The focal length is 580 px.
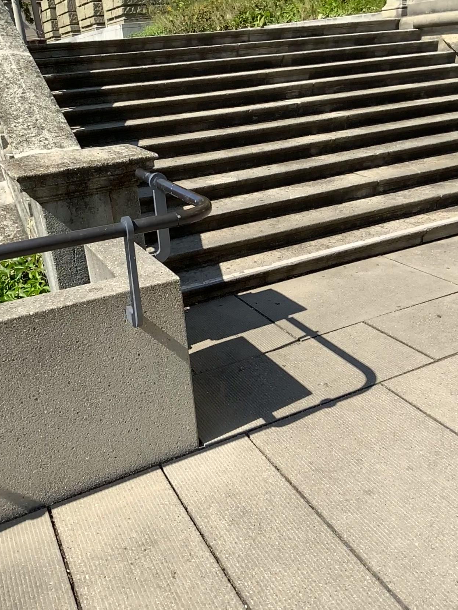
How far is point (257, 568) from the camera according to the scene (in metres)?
1.89

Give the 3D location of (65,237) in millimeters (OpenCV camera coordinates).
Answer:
(-508, -211, 1819)

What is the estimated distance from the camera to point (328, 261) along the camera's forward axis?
4.52m

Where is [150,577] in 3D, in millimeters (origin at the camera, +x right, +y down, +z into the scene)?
(-251, 871, 1895)

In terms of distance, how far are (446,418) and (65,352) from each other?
162 cm

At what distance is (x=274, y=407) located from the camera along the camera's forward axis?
275cm

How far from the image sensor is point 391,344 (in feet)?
10.5

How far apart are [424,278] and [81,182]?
2484mm

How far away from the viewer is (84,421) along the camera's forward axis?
222 centimetres

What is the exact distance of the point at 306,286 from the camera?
13.5 ft

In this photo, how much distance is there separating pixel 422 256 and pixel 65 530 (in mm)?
3380

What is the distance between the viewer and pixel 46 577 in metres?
1.93

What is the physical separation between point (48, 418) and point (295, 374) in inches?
52.2

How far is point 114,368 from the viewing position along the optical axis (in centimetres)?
220

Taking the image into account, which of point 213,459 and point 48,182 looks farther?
point 48,182

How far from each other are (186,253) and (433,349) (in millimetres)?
2005

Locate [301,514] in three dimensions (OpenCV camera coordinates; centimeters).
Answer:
(26, 75, 209)

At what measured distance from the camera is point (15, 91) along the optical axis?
3451 millimetres

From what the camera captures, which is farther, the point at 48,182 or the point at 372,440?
the point at 48,182

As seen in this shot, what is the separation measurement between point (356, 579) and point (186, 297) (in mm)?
2432

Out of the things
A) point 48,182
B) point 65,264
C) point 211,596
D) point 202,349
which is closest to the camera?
point 211,596

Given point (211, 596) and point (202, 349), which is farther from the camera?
point (202, 349)

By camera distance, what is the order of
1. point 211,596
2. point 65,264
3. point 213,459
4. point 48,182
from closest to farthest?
1. point 211,596
2. point 213,459
3. point 48,182
4. point 65,264
